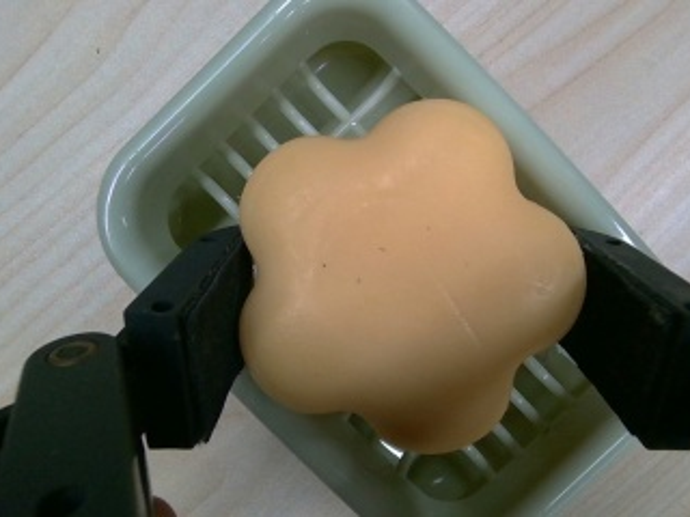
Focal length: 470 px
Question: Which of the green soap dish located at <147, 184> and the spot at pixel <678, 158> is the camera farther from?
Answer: the spot at pixel <678, 158>

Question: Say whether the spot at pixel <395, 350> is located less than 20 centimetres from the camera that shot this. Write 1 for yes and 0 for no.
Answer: 1

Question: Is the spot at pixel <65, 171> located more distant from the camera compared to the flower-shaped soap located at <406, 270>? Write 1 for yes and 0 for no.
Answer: 1

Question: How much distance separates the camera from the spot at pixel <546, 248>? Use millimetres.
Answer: roughly 77 millimetres

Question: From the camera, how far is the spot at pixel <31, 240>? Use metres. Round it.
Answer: roughly 0.14 metres

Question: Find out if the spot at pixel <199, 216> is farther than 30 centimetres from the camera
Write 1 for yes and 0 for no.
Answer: 0

